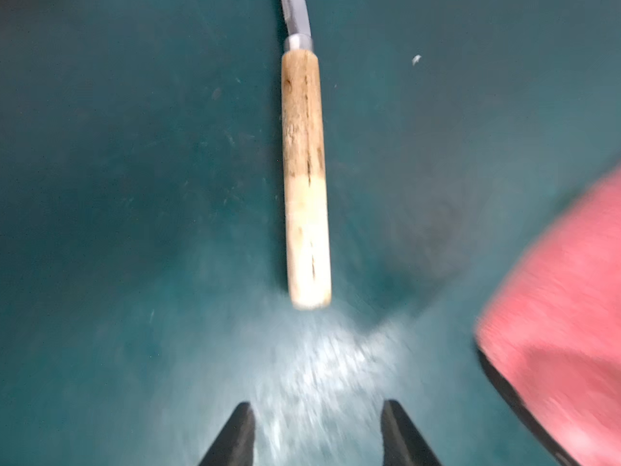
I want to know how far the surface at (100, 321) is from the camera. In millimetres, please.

152

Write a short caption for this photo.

Wooden-handled tool on a dark green surface

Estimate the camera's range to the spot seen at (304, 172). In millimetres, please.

166

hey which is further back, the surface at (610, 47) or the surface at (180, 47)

surface at (610, 47)

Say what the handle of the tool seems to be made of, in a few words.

Light-coloured wood

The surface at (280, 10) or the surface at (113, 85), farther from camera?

surface at (280, 10)

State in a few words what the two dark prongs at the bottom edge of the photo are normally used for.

Gripping and picking up objects

